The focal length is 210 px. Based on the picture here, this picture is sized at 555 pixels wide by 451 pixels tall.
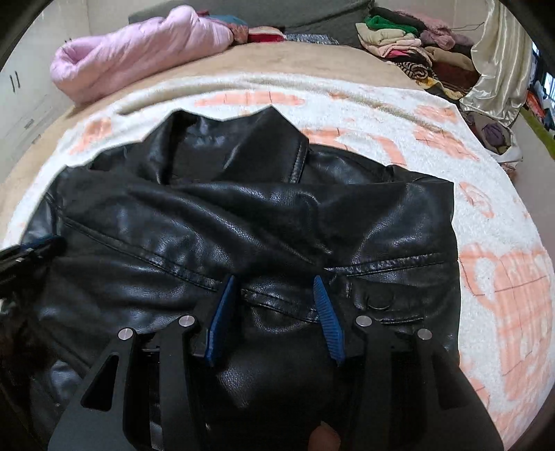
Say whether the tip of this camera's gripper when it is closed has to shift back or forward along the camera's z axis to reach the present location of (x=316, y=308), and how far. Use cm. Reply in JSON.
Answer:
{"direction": "back", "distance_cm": 3.1}

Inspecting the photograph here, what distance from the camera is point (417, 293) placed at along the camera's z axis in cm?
10.1

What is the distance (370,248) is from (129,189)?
17.1 cm

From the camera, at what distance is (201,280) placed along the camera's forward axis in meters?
0.112

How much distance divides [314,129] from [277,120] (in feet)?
0.218

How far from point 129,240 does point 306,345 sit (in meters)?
0.128

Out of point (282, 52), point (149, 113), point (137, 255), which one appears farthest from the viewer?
point (282, 52)

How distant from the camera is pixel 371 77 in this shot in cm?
46.9

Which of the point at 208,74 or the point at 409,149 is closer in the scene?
the point at 409,149

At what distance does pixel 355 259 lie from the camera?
0.382 ft

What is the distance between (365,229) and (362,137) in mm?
163

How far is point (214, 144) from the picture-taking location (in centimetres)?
20.0

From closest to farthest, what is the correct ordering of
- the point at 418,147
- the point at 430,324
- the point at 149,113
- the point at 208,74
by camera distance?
the point at 430,324, the point at 418,147, the point at 149,113, the point at 208,74

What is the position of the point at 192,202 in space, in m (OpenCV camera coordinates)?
(-0.050, -0.016, 0.122)

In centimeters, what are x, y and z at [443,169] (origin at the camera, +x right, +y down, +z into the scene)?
(21.4, -7.6, 20.3)

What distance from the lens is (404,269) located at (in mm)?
110

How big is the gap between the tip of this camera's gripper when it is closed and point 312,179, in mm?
85

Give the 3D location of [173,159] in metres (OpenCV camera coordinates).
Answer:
(-0.100, -0.066, 0.182)

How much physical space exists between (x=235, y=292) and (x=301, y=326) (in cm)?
3.8

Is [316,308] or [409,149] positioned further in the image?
[409,149]

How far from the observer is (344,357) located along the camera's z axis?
5.7 cm

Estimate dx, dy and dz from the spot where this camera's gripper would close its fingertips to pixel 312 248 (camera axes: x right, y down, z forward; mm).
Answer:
(20, -25, -8)

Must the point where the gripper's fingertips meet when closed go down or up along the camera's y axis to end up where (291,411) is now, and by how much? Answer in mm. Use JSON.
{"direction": "down", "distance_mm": 40}

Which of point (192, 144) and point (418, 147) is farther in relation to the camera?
point (418, 147)

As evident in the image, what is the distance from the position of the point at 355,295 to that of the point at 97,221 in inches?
7.41

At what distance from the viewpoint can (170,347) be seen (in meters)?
0.055

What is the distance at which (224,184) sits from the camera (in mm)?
131
